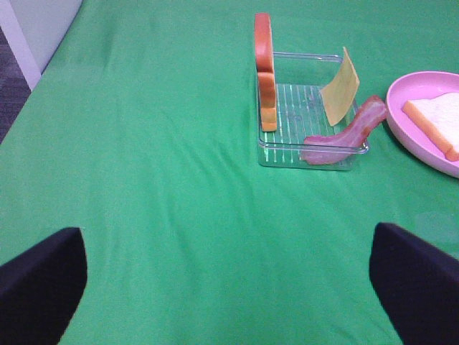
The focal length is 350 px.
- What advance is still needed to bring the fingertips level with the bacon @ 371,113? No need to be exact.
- 32 centimetres
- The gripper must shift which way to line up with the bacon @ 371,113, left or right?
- right
